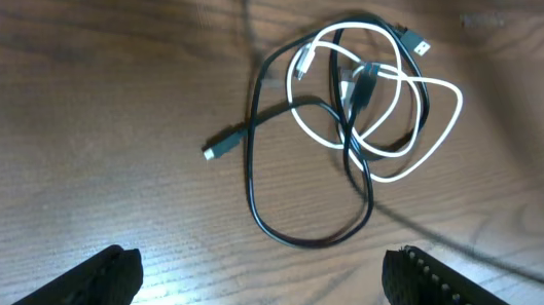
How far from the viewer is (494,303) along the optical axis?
64 millimetres

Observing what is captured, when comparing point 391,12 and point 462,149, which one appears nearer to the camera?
point 391,12

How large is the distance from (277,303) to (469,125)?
28.7cm

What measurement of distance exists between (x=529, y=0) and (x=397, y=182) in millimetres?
344

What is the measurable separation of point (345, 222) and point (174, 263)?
146mm

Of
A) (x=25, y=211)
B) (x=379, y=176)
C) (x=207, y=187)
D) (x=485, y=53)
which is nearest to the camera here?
(x=25, y=211)

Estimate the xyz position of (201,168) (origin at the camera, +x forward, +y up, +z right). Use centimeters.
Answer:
(23.2, -1.1, -5.0)

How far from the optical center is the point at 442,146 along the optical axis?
1.159 feet

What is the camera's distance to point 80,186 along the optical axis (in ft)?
0.646

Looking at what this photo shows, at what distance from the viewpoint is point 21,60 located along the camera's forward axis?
0.184m

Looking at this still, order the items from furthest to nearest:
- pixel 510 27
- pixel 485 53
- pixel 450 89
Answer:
pixel 510 27 → pixel 485 53 → pixel 450 89

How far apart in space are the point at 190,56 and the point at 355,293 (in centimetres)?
23.8

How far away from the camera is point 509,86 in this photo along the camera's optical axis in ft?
1.369

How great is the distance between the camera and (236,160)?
244mm

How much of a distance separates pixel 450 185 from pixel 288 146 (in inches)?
8.02

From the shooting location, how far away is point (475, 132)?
0.380 metres

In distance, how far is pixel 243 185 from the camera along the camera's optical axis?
247mm

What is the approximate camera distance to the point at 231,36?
245mm

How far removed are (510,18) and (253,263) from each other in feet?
1.446

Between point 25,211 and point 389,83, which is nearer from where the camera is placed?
point 25,211

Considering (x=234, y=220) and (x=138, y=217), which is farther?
(x=234, y=220)

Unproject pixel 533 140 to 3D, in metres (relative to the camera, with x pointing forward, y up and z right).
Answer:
(0.438, 0.016, 0.340)

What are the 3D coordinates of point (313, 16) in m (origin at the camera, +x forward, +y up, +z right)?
(0.279, 0.114, 0.034)
